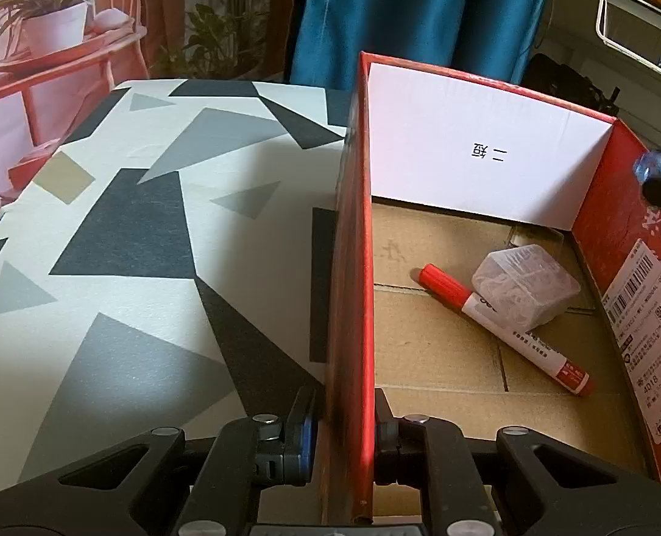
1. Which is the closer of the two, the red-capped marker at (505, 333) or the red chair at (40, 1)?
red-capped marker
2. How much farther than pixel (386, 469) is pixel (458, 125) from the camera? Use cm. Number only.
23.5
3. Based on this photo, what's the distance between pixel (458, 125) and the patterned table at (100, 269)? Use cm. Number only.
28.4
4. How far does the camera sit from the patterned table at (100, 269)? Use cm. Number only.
29.2
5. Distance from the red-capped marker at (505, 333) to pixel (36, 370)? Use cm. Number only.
29.5
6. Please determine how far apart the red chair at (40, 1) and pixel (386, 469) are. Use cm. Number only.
92.0
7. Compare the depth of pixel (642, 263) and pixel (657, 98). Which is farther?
pixel (657, 98)
